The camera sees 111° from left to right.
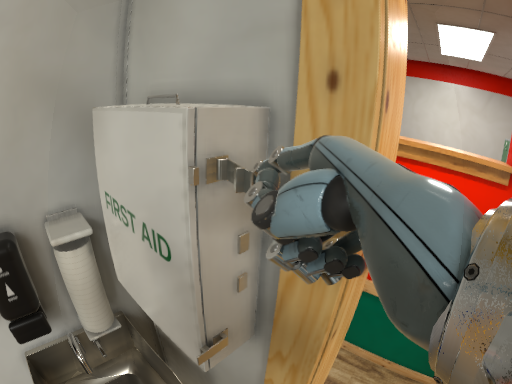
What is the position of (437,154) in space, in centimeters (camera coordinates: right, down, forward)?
(93.8, -19.4, 113.7)

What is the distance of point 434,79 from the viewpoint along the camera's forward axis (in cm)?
313.6

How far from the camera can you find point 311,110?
10.69 inches

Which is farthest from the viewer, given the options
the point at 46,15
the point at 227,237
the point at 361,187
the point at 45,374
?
the point at 45,374

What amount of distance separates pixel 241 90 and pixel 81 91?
1.490 ft

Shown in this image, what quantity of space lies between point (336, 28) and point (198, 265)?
305mm

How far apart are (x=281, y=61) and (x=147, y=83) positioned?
356 mm

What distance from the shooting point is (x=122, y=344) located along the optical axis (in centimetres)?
76.3

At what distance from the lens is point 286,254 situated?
155mm

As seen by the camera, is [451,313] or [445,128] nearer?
[451,313]

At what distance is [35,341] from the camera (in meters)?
0.514

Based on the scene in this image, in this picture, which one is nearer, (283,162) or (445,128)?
(283,162)

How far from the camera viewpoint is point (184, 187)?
264 mm

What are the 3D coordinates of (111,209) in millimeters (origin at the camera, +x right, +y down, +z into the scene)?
(-279, 34, 458)

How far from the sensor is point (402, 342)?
1463 mm

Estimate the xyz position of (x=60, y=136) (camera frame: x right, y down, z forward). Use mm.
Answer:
(-475, -135, 511)

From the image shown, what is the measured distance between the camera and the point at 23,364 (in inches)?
18.61

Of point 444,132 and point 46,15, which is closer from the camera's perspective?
point 46,15

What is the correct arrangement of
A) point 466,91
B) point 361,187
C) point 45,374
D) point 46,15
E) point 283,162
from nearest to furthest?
point 361,187, point 283,162, point 46,15, point 45,374, point 466,91

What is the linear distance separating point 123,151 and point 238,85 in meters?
0.194

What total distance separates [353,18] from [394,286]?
0.257 meters

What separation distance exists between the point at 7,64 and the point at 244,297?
27.52 inches

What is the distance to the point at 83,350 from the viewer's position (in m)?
0.600
